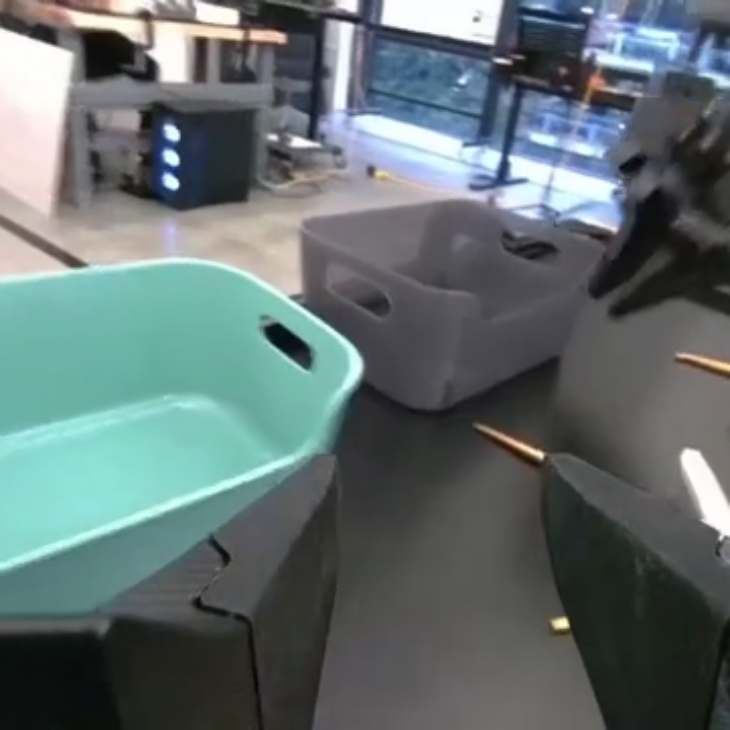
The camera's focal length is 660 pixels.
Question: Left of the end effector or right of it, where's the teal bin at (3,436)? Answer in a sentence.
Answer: For the teal bin, it's left.

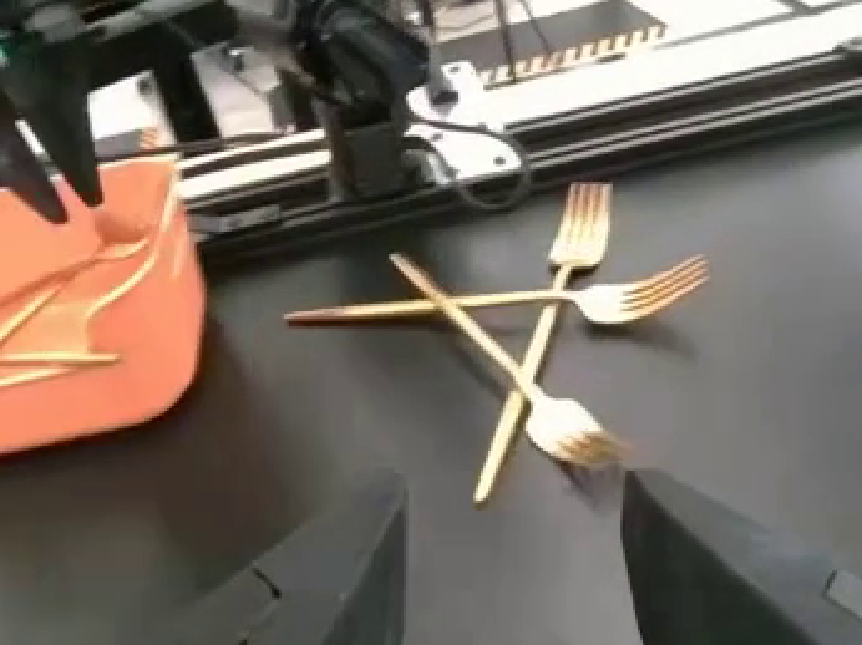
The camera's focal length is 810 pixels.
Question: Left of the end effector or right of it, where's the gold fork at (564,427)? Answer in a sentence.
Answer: For the gold fork at (564,427), it's right.

